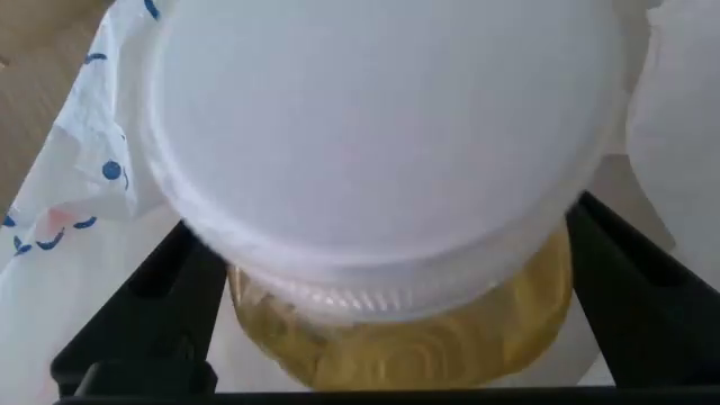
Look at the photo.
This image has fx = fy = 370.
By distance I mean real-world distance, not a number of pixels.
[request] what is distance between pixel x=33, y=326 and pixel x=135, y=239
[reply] 6.5 centimetres
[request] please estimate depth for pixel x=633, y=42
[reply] 16.6 centimetres
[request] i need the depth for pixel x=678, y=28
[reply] 15.3 centimetres
